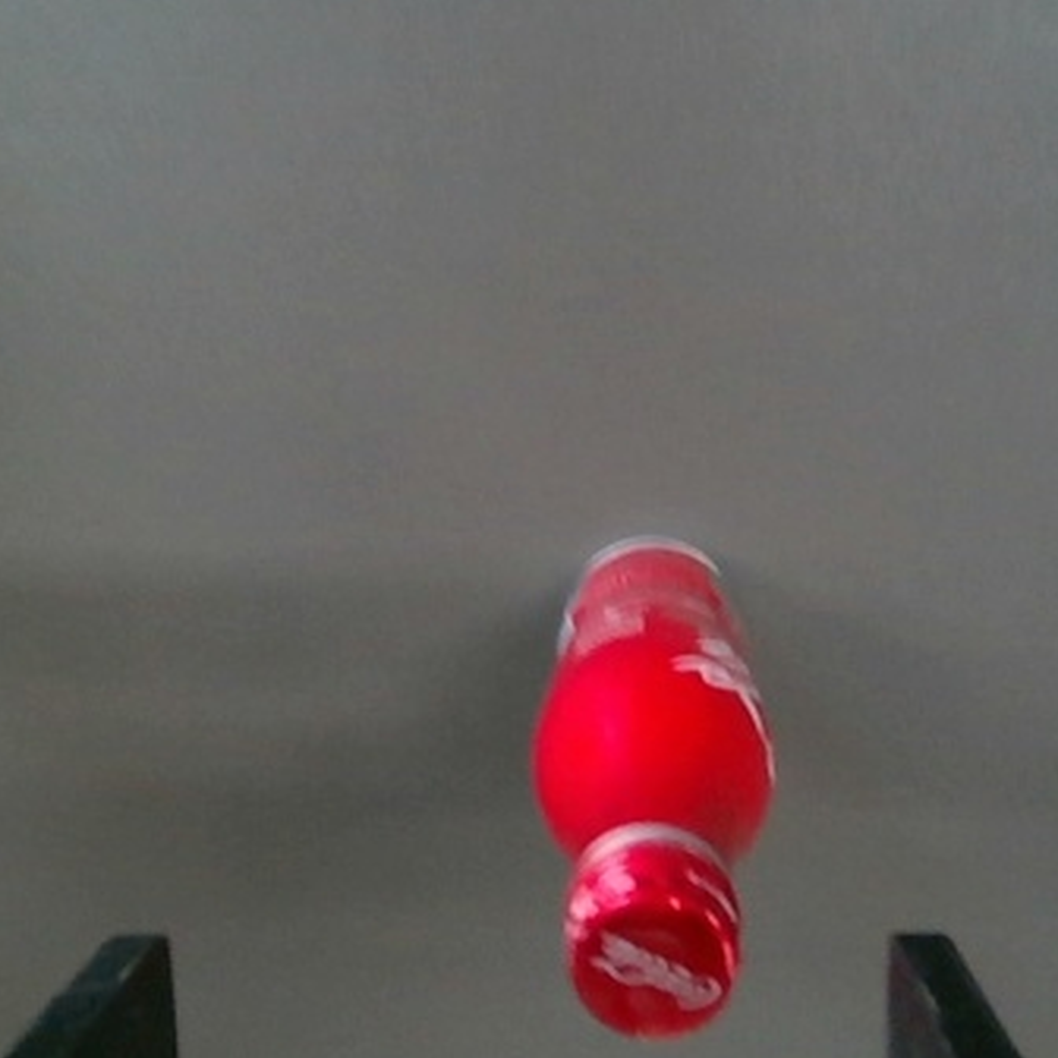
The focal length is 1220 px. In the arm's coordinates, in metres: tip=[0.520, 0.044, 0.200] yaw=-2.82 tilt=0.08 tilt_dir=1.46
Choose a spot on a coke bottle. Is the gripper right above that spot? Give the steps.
Coke bottle: pixel (653, 750)
Going straight down, the gripper lands at: (553, 760)
Error right in the picture: about 0.018 m
Error up in the picture: about 0.006 m
Picture right, in the arm's axes = (cos(yaw), sin(yaw)) = (cos(-2.82), sin(-2.82)) = (-0.949, -0.316)
Picture up, in the arm's axes = (-sin(yaw), cos(yaw)) = (0.316, -0.949)
Move = error right * picture right + error up * picture up = 0.018 * (-0.949, -0.316) + 0.006 * (0.316, -0.949) = (-0.015, -0.011) m
Goal = tip + move = (0.520, 0.044) + (-0.015, -0.011) = (0.505, 0.033) m
Distance to move = sqrt((-0.015)^2 + (-0.011)^2) = 0.019 m
Lined up (within 0.02 m)? 0.019 < 0.02, so yes
